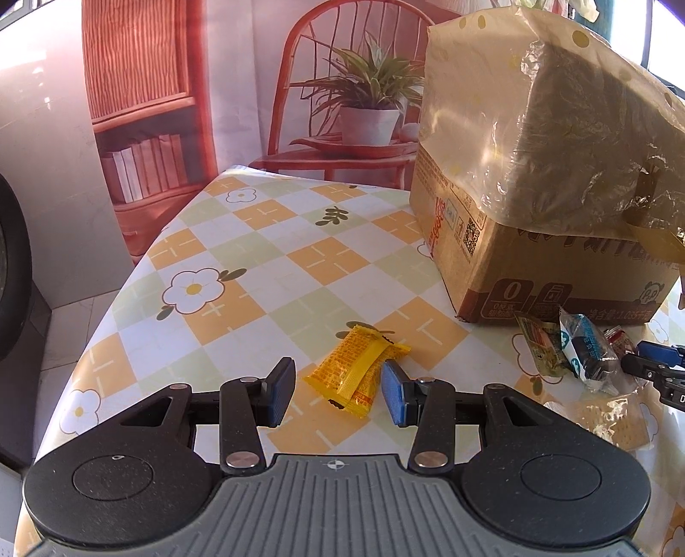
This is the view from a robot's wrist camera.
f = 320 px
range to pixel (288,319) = 235 millimetres.
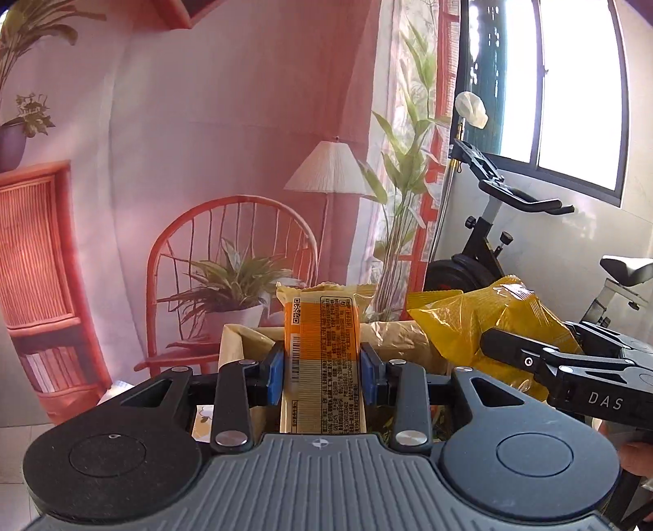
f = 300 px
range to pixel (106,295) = 469 millimetres.
